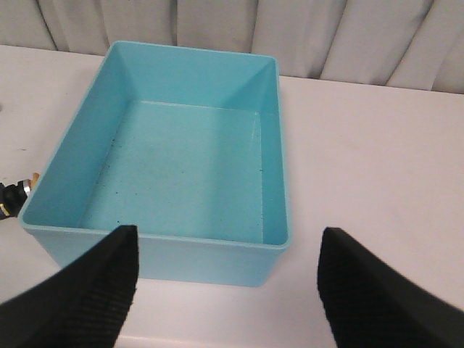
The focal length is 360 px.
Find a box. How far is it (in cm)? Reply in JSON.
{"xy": [170, 148], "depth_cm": 51.3}
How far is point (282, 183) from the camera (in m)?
0.375
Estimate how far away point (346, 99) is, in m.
0.630
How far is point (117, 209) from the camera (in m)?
0.433
